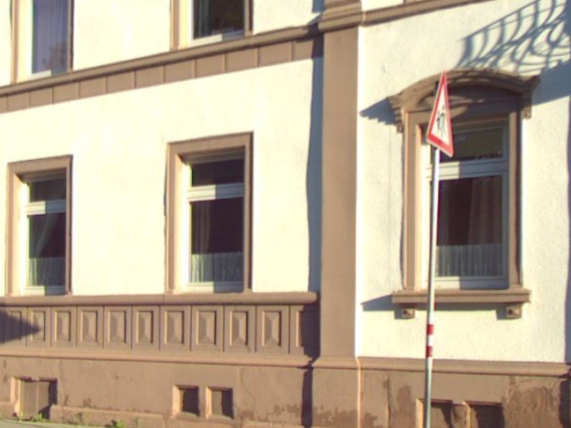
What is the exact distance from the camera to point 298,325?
1183 centimetres

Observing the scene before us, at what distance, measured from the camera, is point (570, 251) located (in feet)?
34.6

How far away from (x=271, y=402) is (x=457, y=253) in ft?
9.79

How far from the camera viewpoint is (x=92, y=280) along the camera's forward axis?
521 inches

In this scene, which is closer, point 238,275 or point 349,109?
point 349,109

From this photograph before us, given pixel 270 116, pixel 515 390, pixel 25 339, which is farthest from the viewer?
pixel 25 339

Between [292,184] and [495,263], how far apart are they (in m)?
2.73

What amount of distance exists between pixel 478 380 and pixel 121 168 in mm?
5913

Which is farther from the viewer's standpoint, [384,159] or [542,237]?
[384,159]

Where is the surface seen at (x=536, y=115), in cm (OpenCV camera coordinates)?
(275, -104, 1091)

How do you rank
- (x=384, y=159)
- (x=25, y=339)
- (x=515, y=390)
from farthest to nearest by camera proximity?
(x=25, y=339)
(x=384, y=159)
(x=515, y=390)

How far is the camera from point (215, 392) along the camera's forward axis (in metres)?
12.1

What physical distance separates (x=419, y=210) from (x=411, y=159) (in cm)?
62

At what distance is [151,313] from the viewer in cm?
1278

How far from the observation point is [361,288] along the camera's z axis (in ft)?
37.7

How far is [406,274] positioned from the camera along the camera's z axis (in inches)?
445

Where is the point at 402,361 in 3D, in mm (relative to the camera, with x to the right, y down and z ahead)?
(1385, 1765, 11126)

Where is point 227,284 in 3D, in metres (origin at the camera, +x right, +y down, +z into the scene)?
(-0.83, 0.96, 12.54)

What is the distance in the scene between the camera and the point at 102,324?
13.1 metres

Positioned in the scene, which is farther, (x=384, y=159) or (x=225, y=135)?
(x=225, y=135)

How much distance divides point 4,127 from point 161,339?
465cm

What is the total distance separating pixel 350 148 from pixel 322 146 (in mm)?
375

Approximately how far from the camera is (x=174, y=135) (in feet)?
42.3
